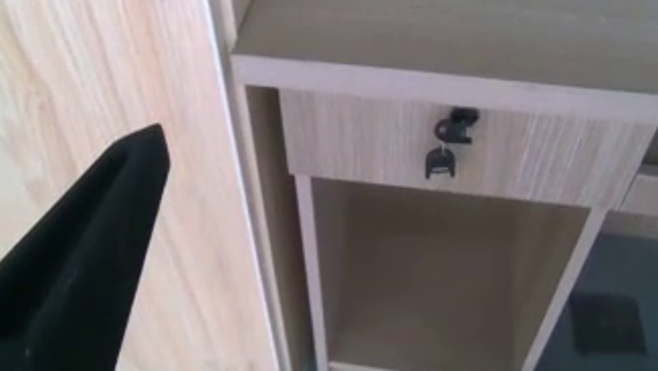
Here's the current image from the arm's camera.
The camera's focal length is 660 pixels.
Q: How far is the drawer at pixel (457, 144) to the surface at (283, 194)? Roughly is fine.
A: 22 centimeters.
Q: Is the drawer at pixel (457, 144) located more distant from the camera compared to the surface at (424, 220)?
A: No.
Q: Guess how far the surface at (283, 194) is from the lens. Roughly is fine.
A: 68 centimeters.
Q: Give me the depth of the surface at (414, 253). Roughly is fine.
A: 106 centimeters.
